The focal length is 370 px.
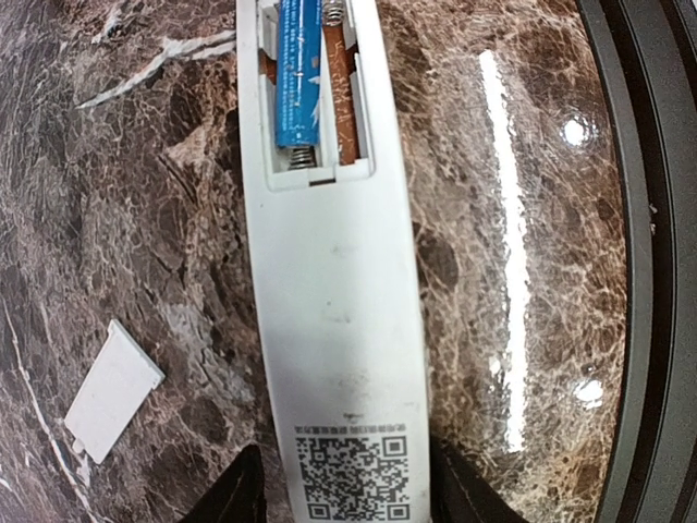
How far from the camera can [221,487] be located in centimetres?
7.1

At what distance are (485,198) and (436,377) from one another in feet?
0.159

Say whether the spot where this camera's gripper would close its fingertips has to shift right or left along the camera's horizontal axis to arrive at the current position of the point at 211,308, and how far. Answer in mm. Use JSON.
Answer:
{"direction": "left", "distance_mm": 40}

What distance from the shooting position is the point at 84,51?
113 millimetres

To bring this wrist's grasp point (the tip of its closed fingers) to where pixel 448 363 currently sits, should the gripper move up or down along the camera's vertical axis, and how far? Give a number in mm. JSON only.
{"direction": "up", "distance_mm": 28}

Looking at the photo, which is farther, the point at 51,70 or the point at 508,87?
the point at 51,70

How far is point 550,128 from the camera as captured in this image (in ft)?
0.282

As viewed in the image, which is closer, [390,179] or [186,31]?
[390,179]

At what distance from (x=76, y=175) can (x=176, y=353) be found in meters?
0.077

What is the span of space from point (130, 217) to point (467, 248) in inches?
4.07

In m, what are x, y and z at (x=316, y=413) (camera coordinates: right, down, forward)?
(-0.005, 0.033, 0.078)

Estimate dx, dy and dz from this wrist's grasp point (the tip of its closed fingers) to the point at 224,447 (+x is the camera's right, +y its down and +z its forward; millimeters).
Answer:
(-39, 5, 14)

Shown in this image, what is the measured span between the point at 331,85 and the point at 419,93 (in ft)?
0.093

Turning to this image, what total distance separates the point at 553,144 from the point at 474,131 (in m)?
0.023

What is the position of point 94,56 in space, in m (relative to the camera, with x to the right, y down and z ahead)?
(-0.098, -0.083, 0.111)

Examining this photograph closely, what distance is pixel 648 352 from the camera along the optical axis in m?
0.082

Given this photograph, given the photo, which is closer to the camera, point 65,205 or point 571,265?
point 571,265

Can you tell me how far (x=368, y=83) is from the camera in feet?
0.245

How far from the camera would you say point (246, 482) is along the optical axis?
0.077m

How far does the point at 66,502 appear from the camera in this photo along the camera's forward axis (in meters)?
0.126

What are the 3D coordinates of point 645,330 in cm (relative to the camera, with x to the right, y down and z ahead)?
(8.9, 2.0, 8.3)

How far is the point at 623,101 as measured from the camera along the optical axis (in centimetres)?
8.1

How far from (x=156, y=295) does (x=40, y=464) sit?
5.22 inches

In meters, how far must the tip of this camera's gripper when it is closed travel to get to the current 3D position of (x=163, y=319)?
0.070

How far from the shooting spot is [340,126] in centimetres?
7.7
